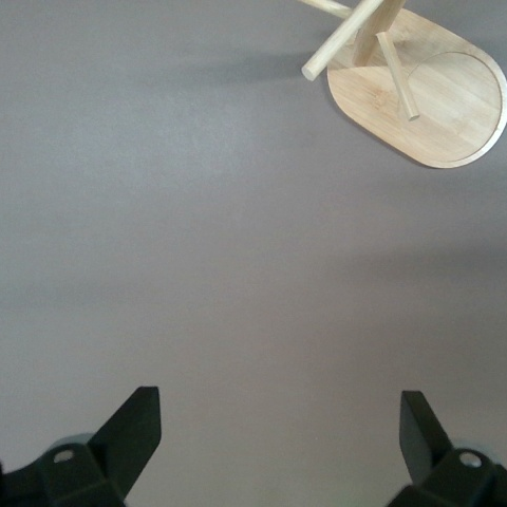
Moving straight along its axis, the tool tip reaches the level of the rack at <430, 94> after 32.6 centimetres.
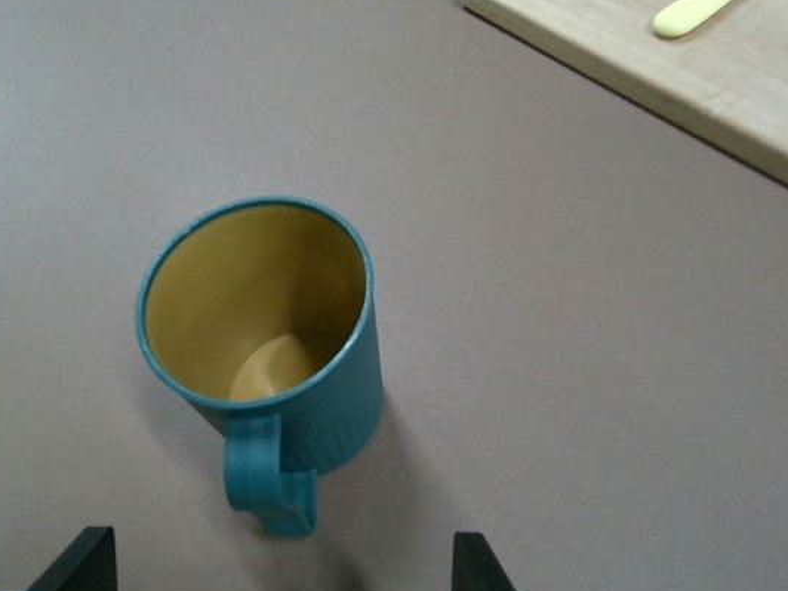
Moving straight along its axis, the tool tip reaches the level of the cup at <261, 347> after 11.8 centimetres.
